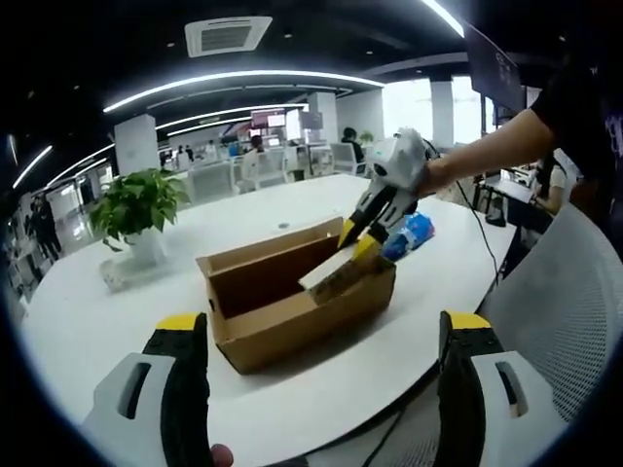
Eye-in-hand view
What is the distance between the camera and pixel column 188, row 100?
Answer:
4.16 m.
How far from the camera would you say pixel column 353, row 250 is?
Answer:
0.31 m.
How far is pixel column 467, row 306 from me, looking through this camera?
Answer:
0.30 m.
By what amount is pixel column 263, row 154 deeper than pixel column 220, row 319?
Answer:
2.24 m.
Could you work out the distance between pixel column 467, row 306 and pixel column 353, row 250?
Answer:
0.27 m.
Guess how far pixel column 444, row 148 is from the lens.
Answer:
4.21 m.
